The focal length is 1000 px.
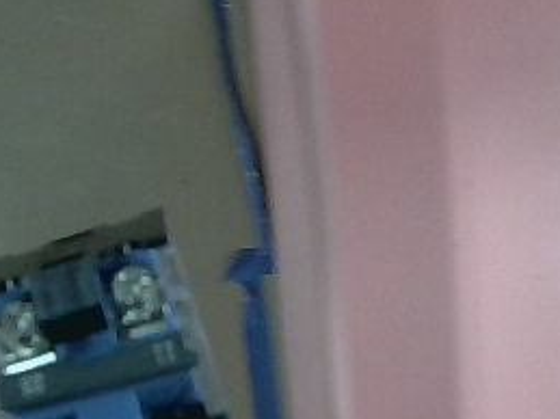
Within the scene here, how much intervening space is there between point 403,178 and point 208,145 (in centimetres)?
6.6

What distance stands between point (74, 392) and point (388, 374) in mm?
235

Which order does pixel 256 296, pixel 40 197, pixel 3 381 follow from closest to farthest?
pixel 3 381
pixel 40 197
pixel 256 296

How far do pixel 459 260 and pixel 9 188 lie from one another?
0.506 feet

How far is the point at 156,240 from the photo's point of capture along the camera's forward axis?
0.482 feet

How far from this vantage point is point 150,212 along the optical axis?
1.035 feet

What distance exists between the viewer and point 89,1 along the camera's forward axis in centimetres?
31.2

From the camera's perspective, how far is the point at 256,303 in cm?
34.4

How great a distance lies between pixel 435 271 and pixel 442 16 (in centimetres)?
8.5

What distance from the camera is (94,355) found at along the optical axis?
138mm

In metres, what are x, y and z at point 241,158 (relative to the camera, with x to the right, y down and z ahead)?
(-0.013, -0.017, 0.332)

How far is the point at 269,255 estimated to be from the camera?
342 millimetres

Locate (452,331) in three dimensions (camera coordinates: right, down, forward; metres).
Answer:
(0.059, 0.043, 0.361)

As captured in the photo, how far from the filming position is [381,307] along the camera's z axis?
0.353 meters

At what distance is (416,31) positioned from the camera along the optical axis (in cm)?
33.6

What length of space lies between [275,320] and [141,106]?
3.42 inches

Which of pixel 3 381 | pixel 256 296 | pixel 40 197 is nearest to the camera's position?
pixel 3 381

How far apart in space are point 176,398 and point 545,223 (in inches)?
9.54

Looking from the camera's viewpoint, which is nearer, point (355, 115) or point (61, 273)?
point (61, 273)

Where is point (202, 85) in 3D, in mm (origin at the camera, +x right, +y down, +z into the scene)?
(-25, -40, 325)

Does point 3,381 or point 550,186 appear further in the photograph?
point 550,186

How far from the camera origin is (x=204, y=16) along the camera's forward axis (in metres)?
0.321

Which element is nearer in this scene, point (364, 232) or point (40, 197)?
point (40, 197)
